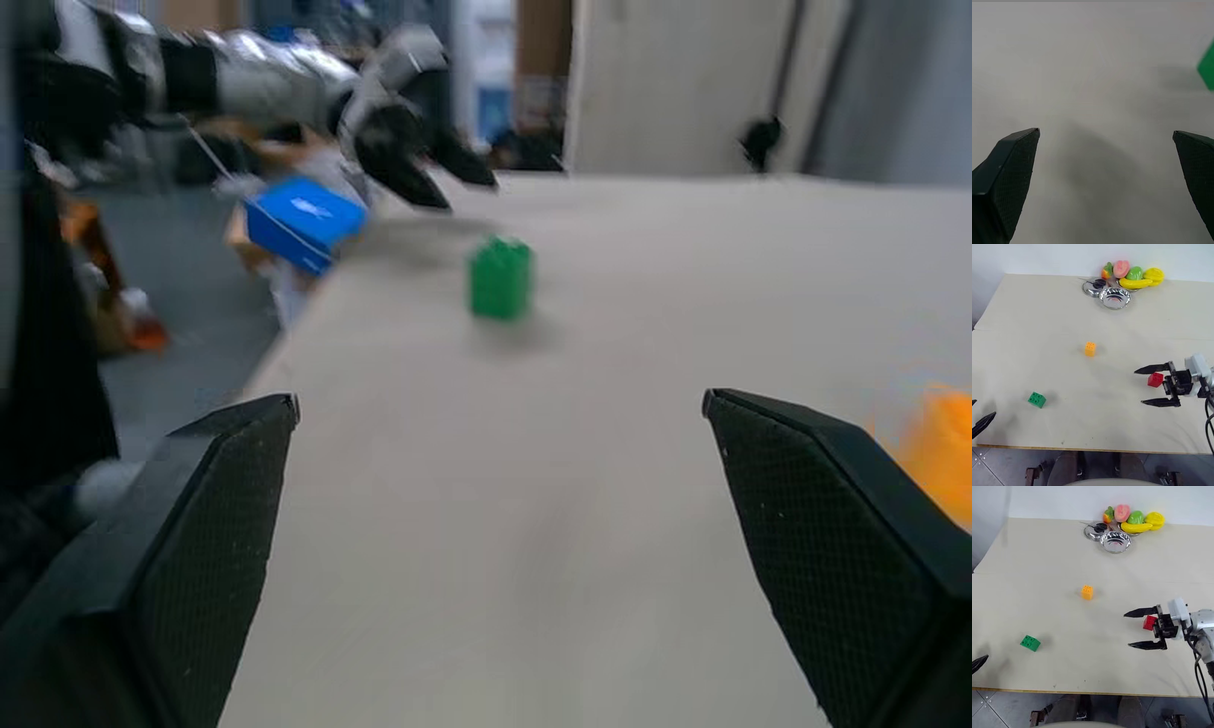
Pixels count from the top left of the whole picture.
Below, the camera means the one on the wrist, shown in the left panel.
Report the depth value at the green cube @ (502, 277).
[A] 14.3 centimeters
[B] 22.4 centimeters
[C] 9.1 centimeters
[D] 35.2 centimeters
[D]
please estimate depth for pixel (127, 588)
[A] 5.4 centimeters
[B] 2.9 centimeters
[A]
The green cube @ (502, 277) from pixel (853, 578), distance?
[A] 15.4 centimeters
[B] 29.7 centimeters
[B]
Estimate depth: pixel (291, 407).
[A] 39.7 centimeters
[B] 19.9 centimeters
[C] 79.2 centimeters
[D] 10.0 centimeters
[D]
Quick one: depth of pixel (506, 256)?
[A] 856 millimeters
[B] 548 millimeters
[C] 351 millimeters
[C]
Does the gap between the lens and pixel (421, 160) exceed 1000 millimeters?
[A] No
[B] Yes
[A]
